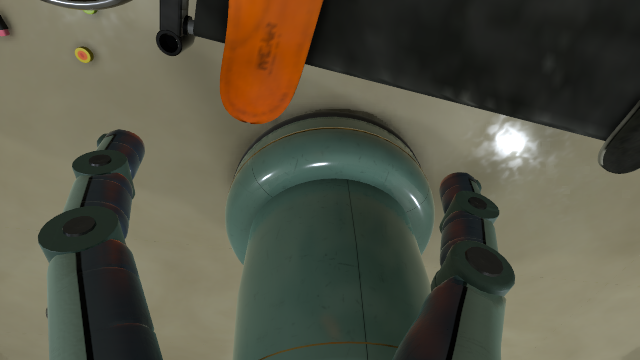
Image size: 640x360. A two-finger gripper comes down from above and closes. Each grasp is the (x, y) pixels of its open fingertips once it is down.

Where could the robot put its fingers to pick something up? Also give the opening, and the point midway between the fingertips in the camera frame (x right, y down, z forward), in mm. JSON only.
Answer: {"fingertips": [[73, 40], [94, 67]], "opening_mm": 54, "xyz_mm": [-463, -246, 599]}

